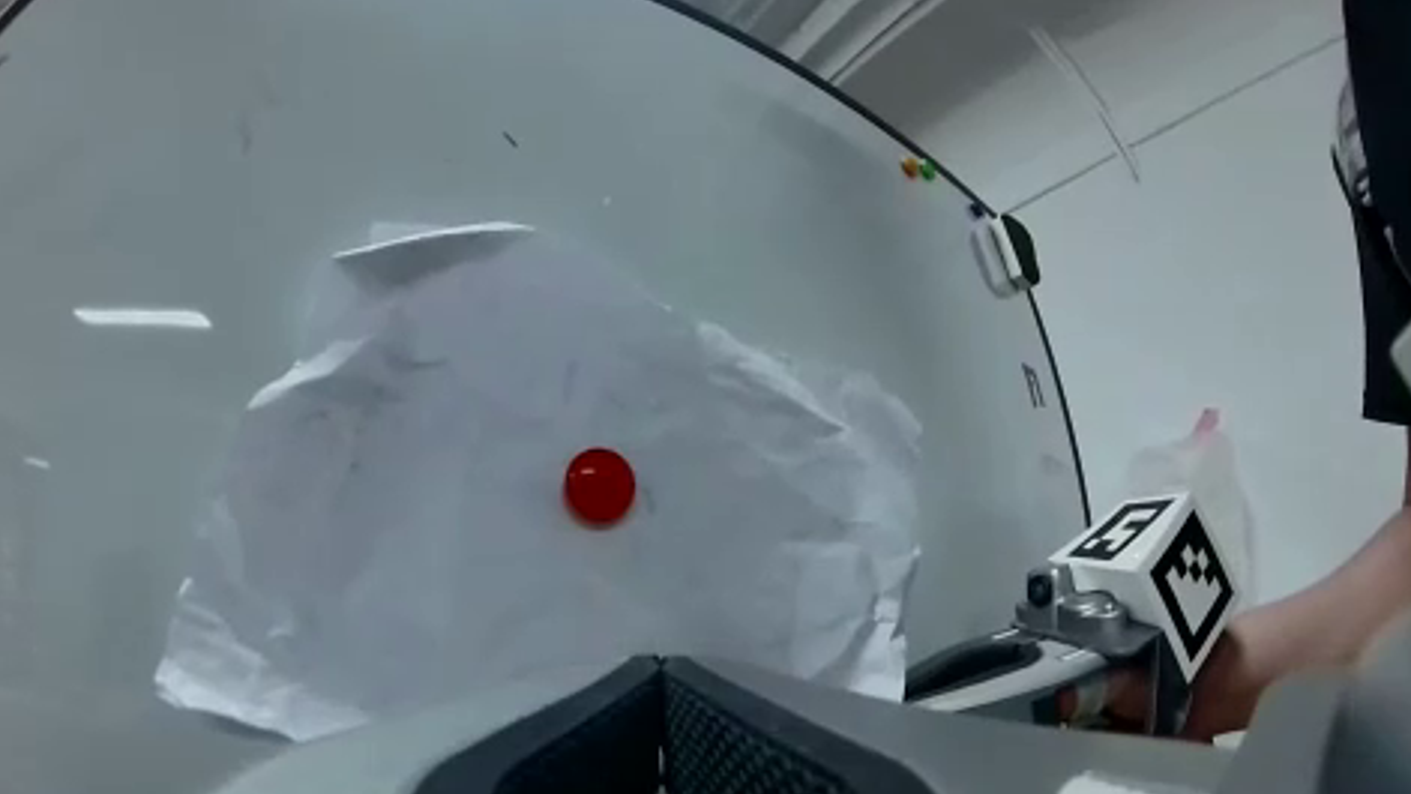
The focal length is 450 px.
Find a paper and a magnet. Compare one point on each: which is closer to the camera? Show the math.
Paper: pixel (450, 519), depth ≈ 15.1 cm
Magnet: pixel (597, 480), depth ≈ 17.8 cm
Comparison: 15.1 < 17.8
Answer: paper
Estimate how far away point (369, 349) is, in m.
0.15
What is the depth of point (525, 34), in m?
0.24
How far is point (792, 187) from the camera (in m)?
0.32
